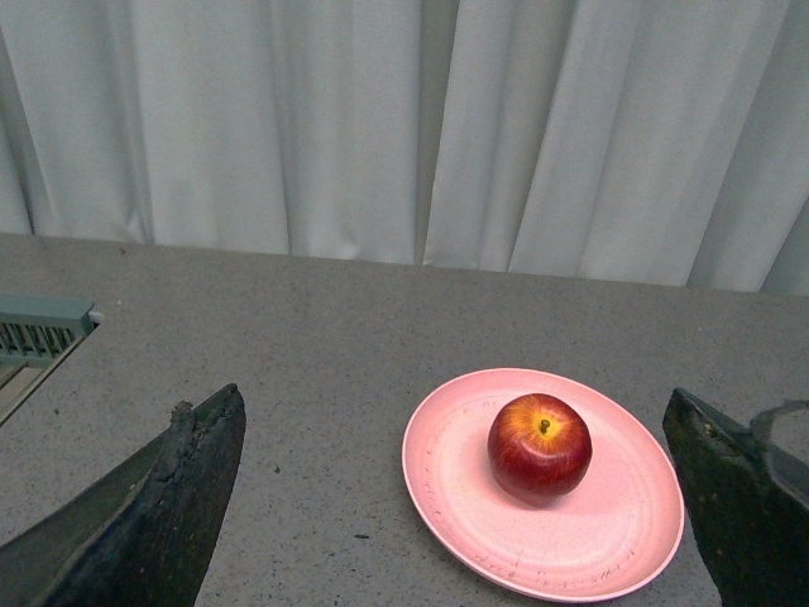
Needed: the hand-frame displacement taking the fingertips to the apple. Report lengths in m. Answer in JSON. Count left and up and forward as positive.
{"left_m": -0.092, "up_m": -0.207, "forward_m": 0.195}
